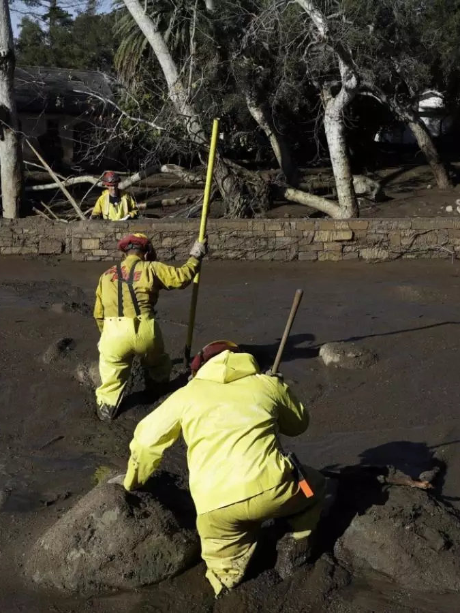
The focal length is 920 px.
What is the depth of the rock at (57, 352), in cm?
884.4
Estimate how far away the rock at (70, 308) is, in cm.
1066.4
